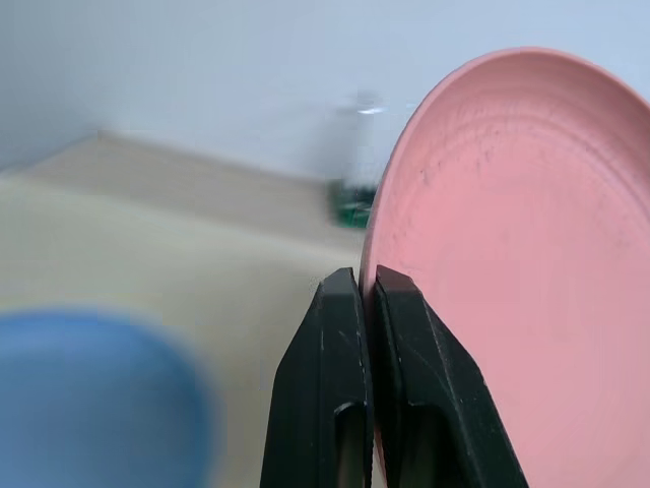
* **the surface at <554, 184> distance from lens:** 16.4 cm.
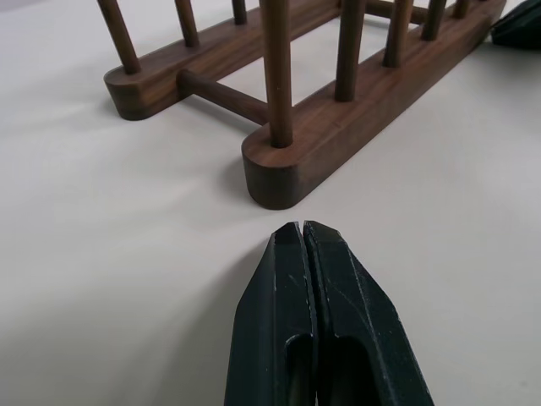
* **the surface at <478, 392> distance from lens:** 7.8 cm.
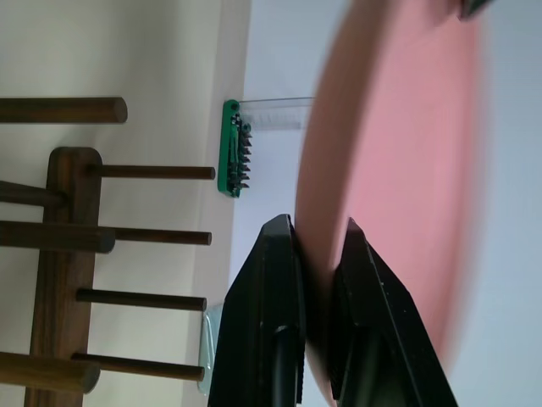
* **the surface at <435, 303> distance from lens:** 20.1 cm.
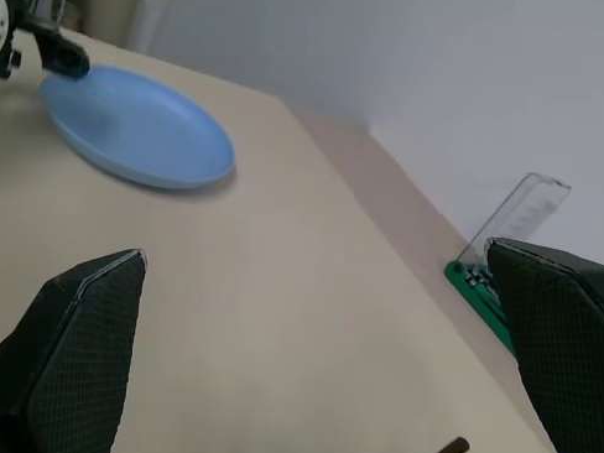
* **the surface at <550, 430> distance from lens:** 8.2 cm.
